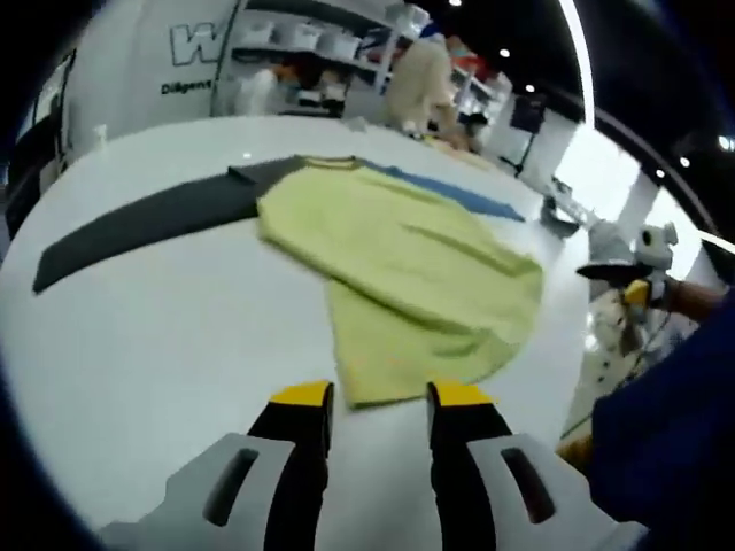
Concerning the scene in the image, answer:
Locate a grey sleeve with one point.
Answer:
(138, 218)

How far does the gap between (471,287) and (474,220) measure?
0.17m

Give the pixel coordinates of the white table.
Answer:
[138, 333]

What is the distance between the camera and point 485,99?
3.20m

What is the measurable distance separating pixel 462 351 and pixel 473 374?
0.02 metres

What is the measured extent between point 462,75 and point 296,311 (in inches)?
157.52

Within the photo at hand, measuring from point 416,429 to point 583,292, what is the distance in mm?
489

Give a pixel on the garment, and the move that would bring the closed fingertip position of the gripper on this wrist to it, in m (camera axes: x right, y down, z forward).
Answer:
(396,270), offset (0.024, -0.056, 0.098)

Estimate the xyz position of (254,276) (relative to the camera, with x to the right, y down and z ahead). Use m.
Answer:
(-0.094, 0.000, 0.176)

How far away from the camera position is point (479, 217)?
440 mm

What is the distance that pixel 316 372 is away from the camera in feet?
0.45

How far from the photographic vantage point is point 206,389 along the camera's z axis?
0.10 m

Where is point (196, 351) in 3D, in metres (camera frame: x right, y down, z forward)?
(-0.109, 0.046, 0.117)

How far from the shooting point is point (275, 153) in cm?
40.5

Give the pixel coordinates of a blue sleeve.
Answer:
(454, 193)

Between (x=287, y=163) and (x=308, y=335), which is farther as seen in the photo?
(x=287, y=163)

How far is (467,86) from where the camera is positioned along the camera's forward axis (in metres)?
2.56

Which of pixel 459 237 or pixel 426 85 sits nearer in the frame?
pixel 459 237

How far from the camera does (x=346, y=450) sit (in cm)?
10.7

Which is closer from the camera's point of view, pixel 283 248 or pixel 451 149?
pixel 283 248

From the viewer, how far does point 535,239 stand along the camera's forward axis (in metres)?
0.48
